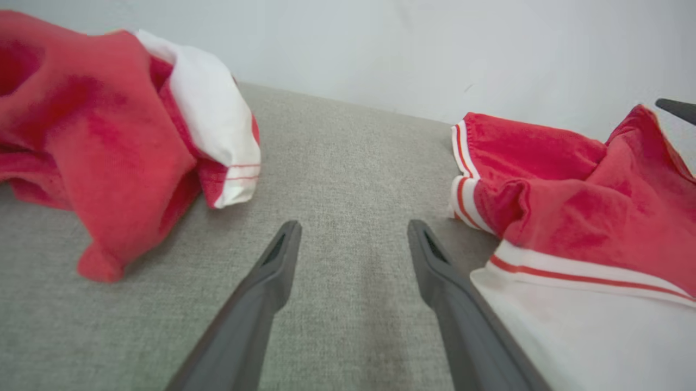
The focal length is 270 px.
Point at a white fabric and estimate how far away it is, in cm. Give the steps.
Position in the image: (216, 113)
Edge pixels: (185, 119), (240, 93)
Size in pixels = sqrt((240 - 185)^2 + (119 - 93)^2) = 61 px
Physical size: about 2.5 cm
Distance = focal length * physical size / size in pixels = 270 * 2.5 / 61 = 11.1 cm
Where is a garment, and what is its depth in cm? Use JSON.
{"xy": [129, 129], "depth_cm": 8.6}
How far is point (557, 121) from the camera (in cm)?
55.5
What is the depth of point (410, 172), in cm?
19.3
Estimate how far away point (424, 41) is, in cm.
43.4
